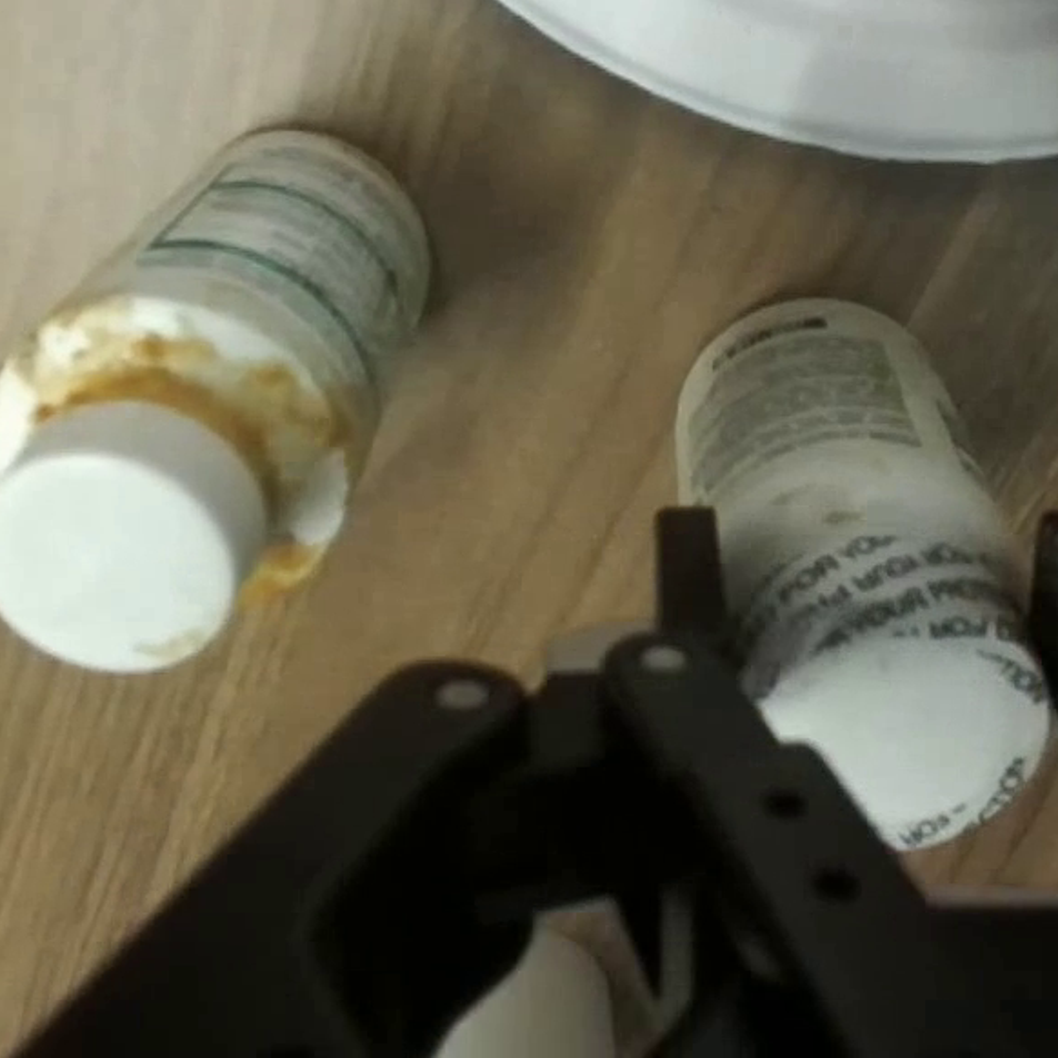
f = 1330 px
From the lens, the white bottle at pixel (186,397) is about 143 mm away.
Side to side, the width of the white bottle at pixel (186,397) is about 39 mm.
